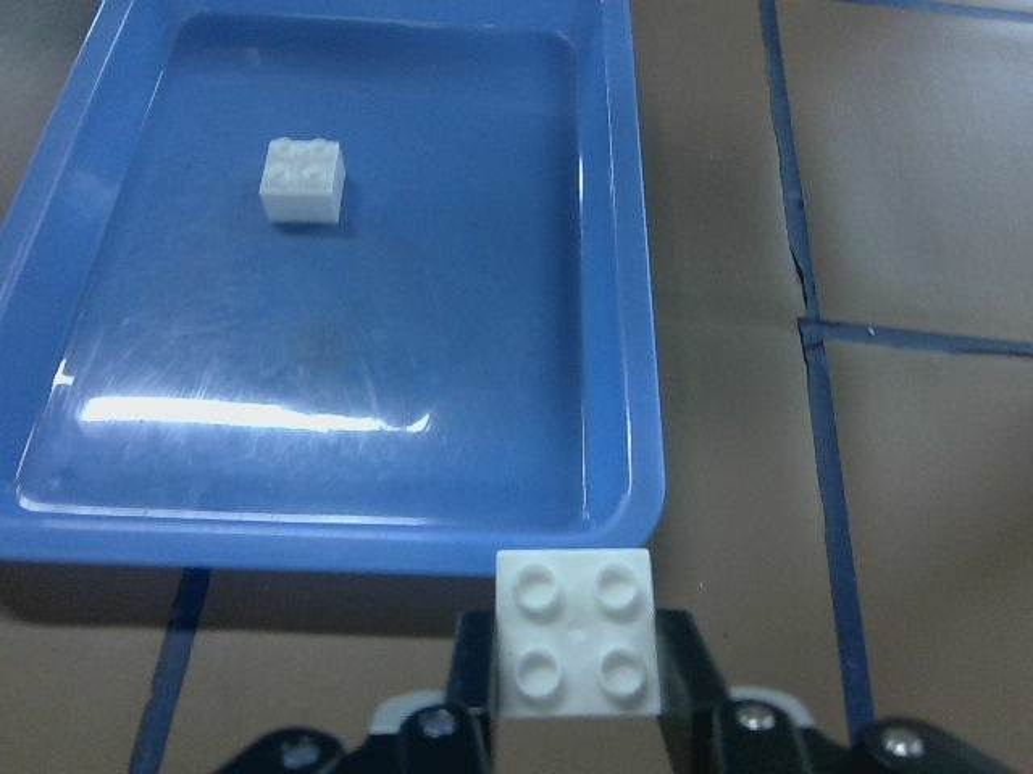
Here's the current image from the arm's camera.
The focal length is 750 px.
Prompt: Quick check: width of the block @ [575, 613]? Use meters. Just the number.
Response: 0.030

